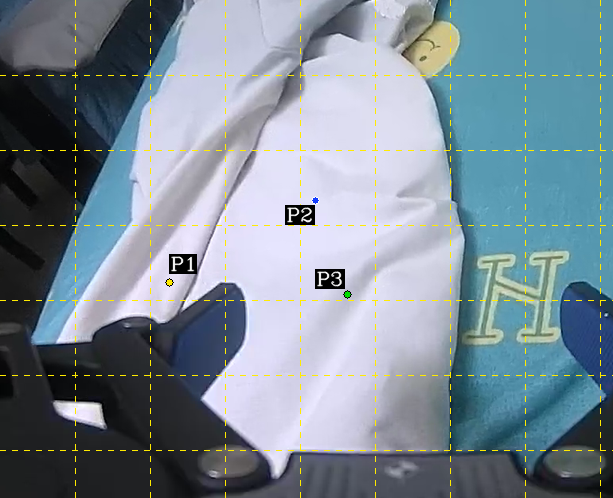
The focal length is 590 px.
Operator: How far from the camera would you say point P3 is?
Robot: 0.259 meters.
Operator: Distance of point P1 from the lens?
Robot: 0.331 meters.
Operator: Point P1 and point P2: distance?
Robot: 0.098 meters.
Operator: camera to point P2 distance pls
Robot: 0.306 meters.
